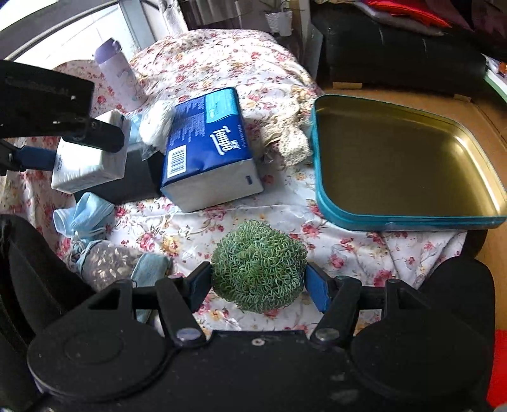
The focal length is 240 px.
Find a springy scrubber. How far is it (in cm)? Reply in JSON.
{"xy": [258, 275], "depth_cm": 11.9}
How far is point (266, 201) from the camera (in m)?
0.26
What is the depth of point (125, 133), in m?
0.15
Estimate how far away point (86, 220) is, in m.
0.24
